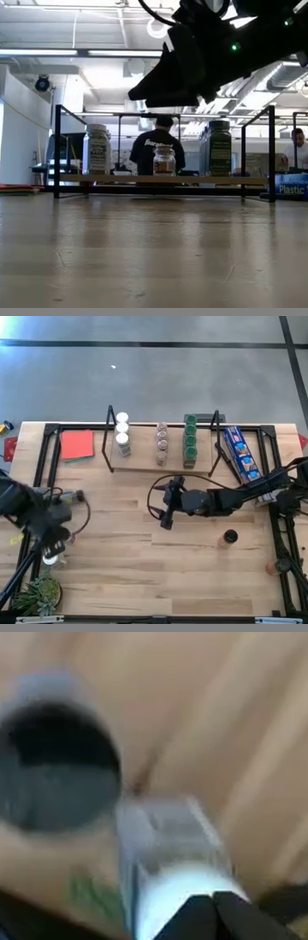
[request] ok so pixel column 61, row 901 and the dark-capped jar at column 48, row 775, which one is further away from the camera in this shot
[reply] Pixel column 61, row 901.
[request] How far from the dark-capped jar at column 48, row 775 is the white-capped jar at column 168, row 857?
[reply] About 7.2 cm.
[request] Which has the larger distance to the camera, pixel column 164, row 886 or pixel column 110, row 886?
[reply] Pixel column 110, row 886.
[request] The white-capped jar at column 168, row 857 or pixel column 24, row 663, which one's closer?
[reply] The white-capped jar at column 168, row 857.
